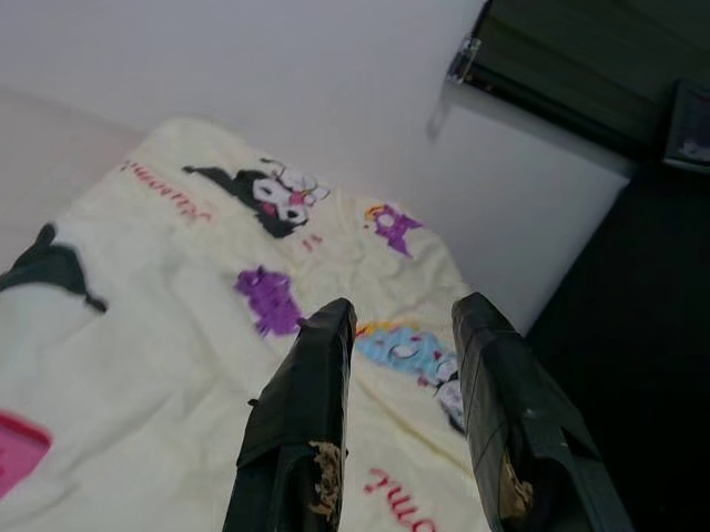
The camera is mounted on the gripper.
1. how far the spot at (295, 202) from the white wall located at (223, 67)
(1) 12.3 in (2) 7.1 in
(1)
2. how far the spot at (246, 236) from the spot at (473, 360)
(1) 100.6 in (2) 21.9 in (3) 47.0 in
(2)
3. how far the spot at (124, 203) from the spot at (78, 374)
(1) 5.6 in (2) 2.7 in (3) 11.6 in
(3)
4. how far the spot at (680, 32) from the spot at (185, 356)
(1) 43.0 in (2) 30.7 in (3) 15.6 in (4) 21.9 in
(1)
